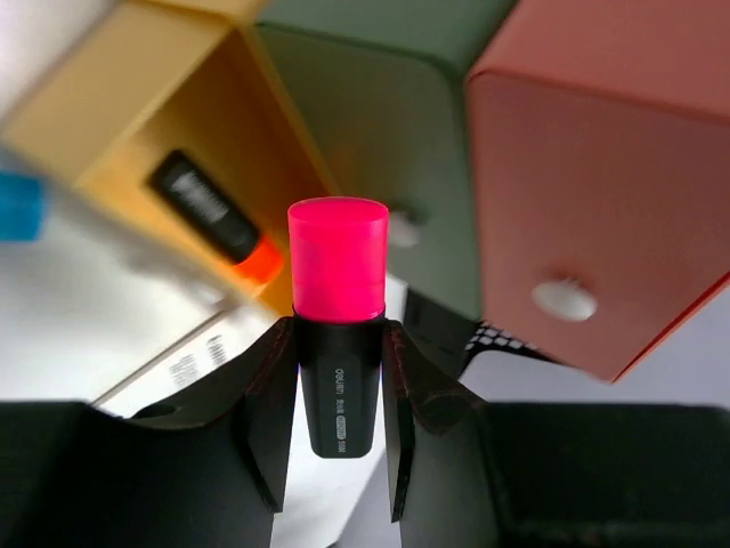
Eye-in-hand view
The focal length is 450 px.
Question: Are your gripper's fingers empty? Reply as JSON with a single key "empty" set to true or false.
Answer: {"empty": false}

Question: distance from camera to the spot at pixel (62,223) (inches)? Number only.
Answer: 7.4

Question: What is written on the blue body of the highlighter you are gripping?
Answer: Its body is black, not blue; it says "deli".

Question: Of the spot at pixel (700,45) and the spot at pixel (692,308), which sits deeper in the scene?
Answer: spot at pixel (692,308)

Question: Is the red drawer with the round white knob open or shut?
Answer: The red drawer is shut.

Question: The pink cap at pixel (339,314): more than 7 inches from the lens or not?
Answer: no

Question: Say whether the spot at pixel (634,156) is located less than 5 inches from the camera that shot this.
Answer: yes

